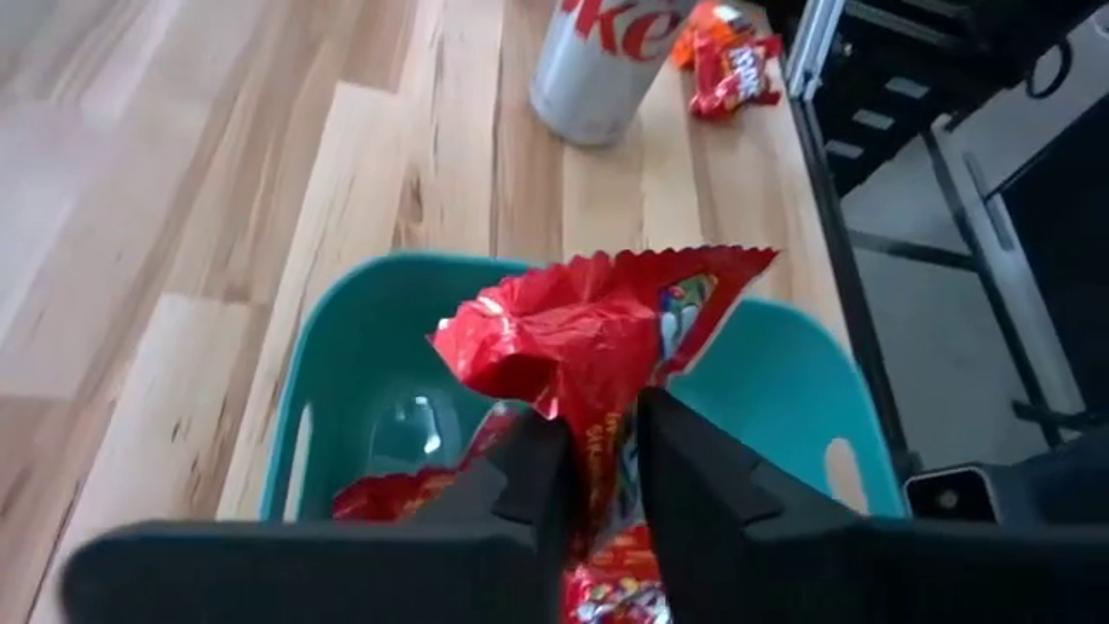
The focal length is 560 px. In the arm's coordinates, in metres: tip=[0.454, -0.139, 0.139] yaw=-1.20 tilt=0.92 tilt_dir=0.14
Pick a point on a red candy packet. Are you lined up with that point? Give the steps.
Red candy packet: at (590, 330)
Spot straight below the gripper: (609, 414)
Error right in the picture ~ -0.012 m
Error up in the picture ~ 0.006 m
Picture right, in the arm's axes = (cos(yaw), sin(yaw)) = (cos(-1.20), sin(-1.20)) = (0.362, -0.932)
Picture up, in the arm's axes = (-sin(yaw), cos(yaw)) = (0.932, 0.362)
Move = error right * picture right + error up * picture up = -0.012 * (0.362, -0.932) + 0.006 * (0.932, 0.362) = (0.001, 0.013) m
Goal = tip + move = (0.454, -0.139) + (0.001, 0.013) = (0.455, -0.126) m
Distance to move = sqrt(0.001**2 + 0.013**2) = 0.013 m
Lined up (within 0.02 m)? 0.013 < 0.02, so yes
